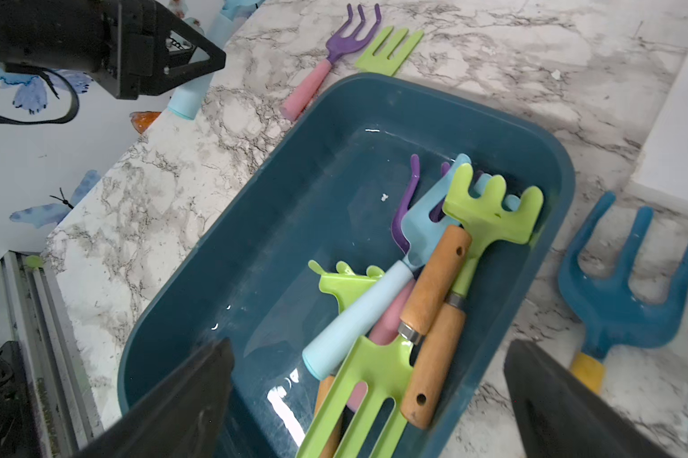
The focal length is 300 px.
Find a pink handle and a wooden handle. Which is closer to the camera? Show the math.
Pink handle: pixel (297, 102), depth ~ 41.7 cm
Wooden handle: pixel (443, 338), depth ~ 21.6 cm
Comparison: 21.6 < 41.7
Closer to the camera: wooden handle
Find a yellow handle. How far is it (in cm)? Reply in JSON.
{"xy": [589, 369], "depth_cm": 19.2}
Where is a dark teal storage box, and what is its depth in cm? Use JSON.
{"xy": [309, 210], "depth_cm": 33.6}
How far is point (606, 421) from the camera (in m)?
0.063
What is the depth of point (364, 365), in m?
0.213
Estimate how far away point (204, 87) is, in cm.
29.0
